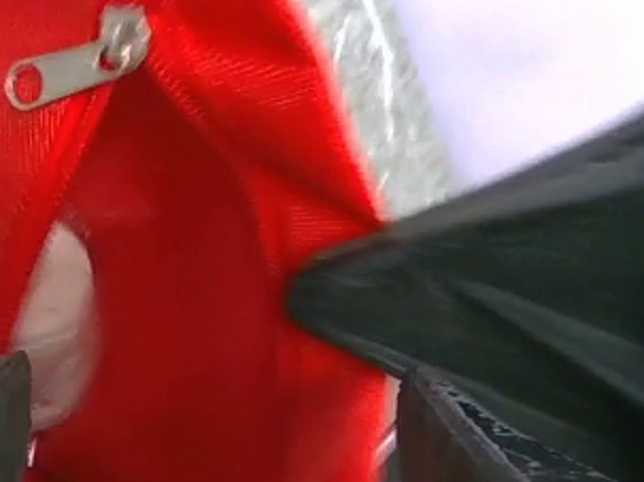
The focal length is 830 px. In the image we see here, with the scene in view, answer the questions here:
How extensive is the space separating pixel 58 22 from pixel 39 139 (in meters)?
0.02

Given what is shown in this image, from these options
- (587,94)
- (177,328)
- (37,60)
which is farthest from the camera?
(587,94)

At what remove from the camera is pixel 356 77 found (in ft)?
1.86

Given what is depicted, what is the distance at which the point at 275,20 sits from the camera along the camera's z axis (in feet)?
0.42

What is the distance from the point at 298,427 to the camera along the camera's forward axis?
172 millimetres

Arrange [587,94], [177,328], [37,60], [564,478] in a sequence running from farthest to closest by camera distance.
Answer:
[587,94] → [177,328] → [37,60] → [564,478]

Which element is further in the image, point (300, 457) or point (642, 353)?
point (300, 457)

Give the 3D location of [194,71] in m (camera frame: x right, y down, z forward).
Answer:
(-0.020, -0.027, 0.131)

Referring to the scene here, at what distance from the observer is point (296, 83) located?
13.4cm

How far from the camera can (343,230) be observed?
16.0cm

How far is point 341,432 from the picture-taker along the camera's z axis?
6.73 inches

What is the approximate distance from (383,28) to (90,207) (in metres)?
0.48

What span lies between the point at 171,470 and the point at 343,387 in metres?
0.04

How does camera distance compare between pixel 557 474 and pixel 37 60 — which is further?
pixel 37 60

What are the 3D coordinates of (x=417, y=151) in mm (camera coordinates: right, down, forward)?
(67, -64, 611)

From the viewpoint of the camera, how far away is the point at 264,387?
17.1 cm

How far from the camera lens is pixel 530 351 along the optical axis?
151 mm

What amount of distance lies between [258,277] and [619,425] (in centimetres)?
7.1

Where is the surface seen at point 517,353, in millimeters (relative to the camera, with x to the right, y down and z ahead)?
(35, 20, 152)

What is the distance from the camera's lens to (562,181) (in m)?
0.14

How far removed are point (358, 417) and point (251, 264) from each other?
3.9cm

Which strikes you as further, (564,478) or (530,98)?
(530,98)

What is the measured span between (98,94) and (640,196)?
8.6 centimetres
